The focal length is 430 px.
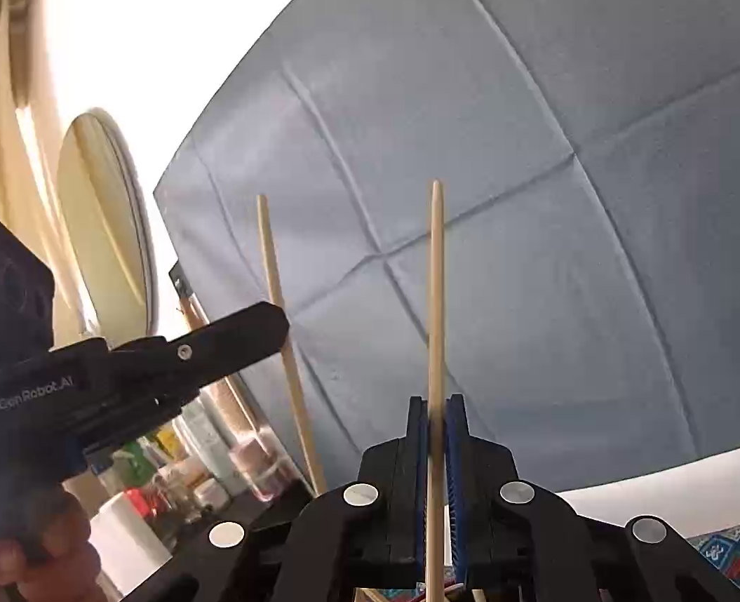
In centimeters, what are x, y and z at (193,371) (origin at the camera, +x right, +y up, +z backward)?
(-6.2, -2.4, -14.1)

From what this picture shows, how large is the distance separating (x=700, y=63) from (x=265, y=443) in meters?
0.75

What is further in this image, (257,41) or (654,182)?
(257,41)

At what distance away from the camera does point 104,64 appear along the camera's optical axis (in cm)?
66.9

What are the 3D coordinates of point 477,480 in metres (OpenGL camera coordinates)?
(0.022, -0.038, -0.084)

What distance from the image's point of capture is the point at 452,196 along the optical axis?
0.36 metres

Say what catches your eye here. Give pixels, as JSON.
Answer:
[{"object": "upright chopstick", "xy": [437, 292]}]

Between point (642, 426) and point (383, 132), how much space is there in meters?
0.36

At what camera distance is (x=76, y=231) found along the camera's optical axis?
95.2 centimetres

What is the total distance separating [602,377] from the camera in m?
0.33

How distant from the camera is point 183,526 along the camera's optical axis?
0.70 meters

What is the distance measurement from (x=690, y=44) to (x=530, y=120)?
14.4 centimetres

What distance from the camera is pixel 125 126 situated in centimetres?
66.7

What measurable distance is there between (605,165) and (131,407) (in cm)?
33.4

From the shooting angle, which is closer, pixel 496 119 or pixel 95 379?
pixel 95 379

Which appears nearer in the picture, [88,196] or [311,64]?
[311,64]

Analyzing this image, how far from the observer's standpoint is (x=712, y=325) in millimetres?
260

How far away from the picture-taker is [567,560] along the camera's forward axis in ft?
0.18
